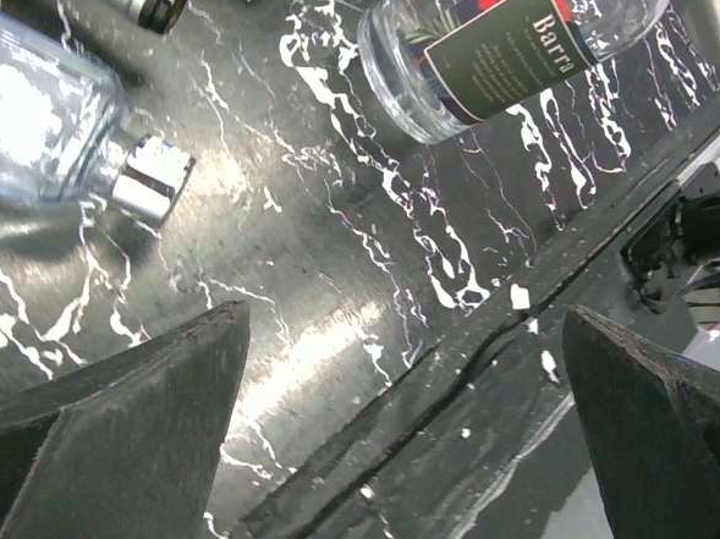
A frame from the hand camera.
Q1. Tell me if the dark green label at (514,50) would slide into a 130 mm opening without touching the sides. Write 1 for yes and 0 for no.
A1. 1

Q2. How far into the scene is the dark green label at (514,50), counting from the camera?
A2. 271 mm or so.

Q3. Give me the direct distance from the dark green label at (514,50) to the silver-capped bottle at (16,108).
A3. That's roughly 216 mm.

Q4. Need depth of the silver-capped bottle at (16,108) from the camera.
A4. Approximately 176 mm.

